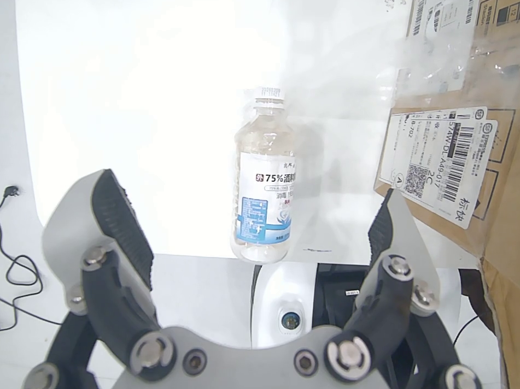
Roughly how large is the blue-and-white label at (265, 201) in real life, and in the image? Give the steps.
Real size ~ 8.7 cm
Edges: (263, 243), (268, 156)
Size in the image = sqrt((268 - 263)**2 + (243 - 156)**2) = 87 px
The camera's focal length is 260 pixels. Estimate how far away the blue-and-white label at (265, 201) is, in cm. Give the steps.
Distance = focal length * real size / size in the image = 260 * 8.7 / 87 = 26.0 cm
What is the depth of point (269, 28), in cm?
27.3
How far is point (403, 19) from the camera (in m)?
0.27
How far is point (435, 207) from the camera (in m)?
0.20
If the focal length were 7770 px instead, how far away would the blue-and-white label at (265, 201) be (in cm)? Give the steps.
Distance = focal length * real size / size in the image = 7770 * 8.7 / 87 = 777.0 cm
